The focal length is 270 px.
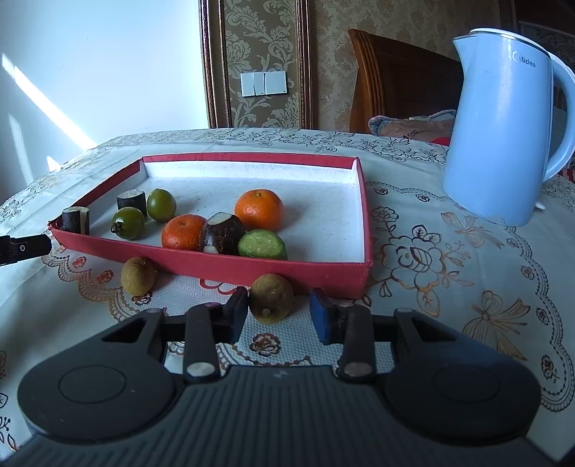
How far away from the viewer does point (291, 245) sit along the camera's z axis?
0.736ft

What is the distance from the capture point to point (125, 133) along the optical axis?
2.676ft

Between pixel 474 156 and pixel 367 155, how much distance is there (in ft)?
0.62

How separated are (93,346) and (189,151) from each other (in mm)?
474

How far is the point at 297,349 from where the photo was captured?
0.14 metres

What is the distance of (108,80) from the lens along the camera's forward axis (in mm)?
687

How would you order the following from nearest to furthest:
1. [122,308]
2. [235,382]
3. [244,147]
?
[235,382] → [122,308] → [244,147]

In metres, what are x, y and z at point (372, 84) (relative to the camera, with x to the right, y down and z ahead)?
(0.387, -0.603, 0.956)

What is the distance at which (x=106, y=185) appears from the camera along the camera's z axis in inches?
11.90

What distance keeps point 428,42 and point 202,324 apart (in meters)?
1.74

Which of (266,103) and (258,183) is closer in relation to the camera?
(258,183)

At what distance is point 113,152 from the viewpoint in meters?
0.55

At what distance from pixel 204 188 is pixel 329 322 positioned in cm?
27.0

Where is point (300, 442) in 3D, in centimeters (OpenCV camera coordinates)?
(0.4, 3.8, 3.6)

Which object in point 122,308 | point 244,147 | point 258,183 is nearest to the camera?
point 122,308

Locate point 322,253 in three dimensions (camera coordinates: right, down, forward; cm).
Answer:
(3.4, 2.0, 21.4)

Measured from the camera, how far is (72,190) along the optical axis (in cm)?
37.2

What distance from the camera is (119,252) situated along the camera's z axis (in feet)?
0.65

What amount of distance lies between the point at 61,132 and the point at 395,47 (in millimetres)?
1472

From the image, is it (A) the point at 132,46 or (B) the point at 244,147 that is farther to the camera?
(A) the point at 132,46

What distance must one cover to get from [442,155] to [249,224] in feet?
1.34

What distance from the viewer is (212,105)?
2.723 ft

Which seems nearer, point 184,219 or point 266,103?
point 184,219
